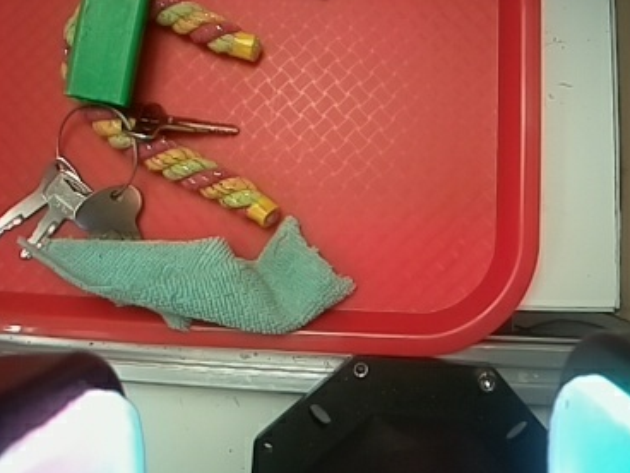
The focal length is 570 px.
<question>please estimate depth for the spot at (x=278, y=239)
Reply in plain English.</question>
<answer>That's 27.9 cm.</answer>
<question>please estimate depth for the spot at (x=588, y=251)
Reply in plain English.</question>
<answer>That's 28.5 cm.</answer>
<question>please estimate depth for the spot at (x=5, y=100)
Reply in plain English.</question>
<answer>That's 29.0 cm.</answer>
